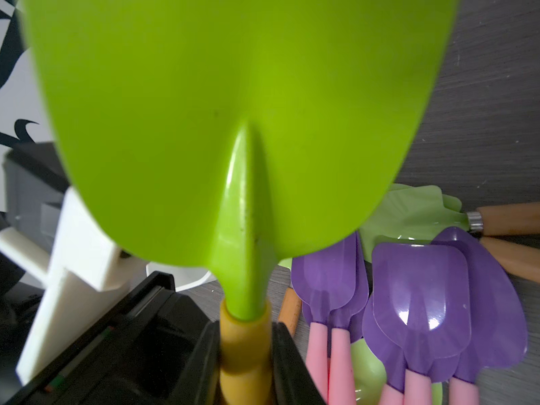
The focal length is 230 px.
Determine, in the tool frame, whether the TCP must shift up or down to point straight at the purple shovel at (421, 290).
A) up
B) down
B)

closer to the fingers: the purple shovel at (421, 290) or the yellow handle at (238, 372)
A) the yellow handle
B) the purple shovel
A)

